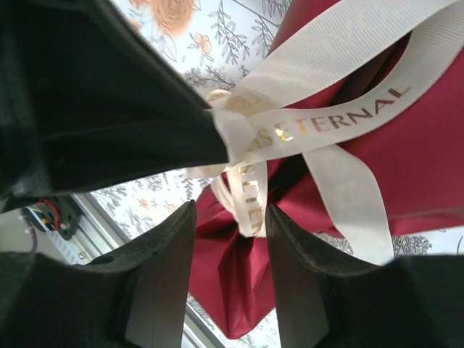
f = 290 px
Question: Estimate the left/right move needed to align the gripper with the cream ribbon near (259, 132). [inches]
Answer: From here, 0.6 in right.

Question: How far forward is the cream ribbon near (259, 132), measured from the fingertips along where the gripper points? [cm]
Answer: That'd be 2.2 cm.

